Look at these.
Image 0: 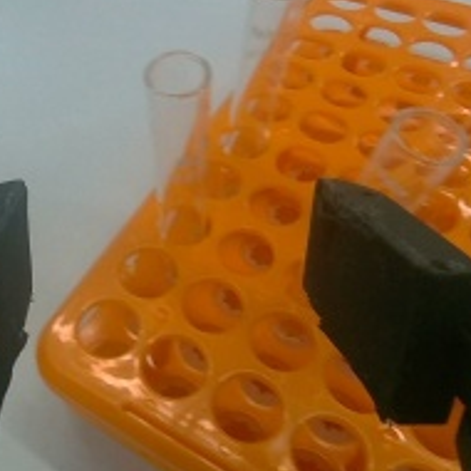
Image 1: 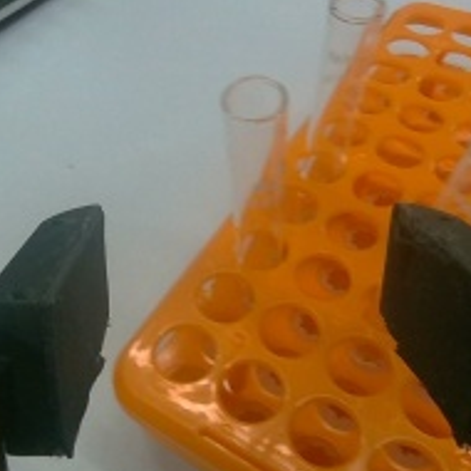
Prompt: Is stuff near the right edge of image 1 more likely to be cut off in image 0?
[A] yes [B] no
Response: [B] no

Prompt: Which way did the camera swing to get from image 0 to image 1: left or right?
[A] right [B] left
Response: [B] left

